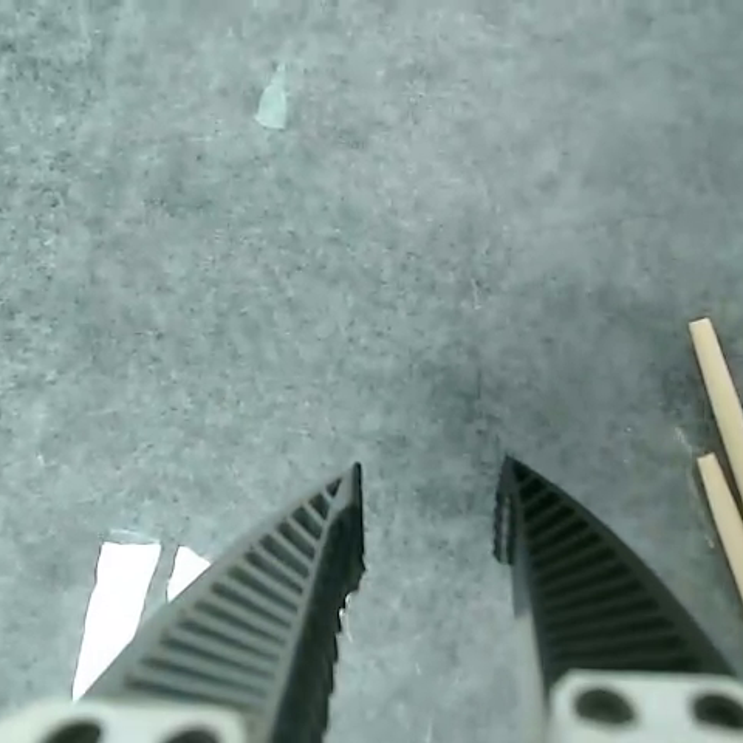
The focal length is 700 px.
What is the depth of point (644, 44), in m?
0.165
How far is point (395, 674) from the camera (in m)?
0.166
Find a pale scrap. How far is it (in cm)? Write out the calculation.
Pixel: (276, 96)
Edge pixels: (270, 75), (270, 129)
Apparent size = 129 − 75 = 54 px
Real size ≈ 1.3 cm
Distance = focal length × real size / apparent size = 700 × 1.3 / 54 = 16.9 cm
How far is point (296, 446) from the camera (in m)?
0.168
